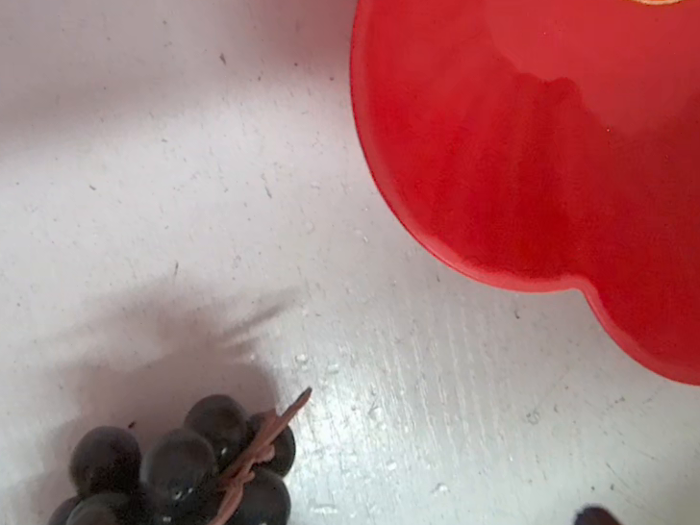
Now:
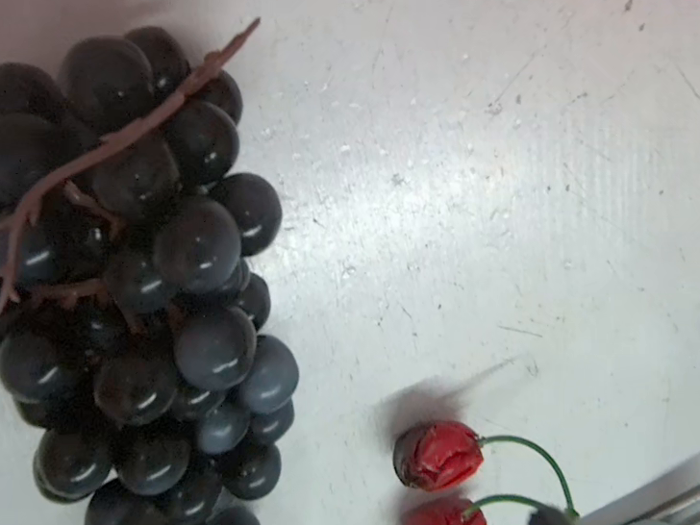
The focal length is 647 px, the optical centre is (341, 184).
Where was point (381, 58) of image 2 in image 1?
[422, 381]
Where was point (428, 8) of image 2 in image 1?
[465, 336]
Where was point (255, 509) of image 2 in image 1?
out of view
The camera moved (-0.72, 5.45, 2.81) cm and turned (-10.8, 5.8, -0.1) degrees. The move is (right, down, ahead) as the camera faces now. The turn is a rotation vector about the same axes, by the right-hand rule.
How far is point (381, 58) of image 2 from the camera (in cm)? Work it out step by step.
Same point in image 1: (422, 381)
Lens distortion: small, but non-square pixels can throw off triangulation
Depth by eye ≈ 19.3 cm
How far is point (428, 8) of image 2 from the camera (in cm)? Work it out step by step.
Same point in image 1: (465, 336)
Lens distortion: small, but non-square pixels can throw off triangulation
Depth by eye ≈ 19.2 cm
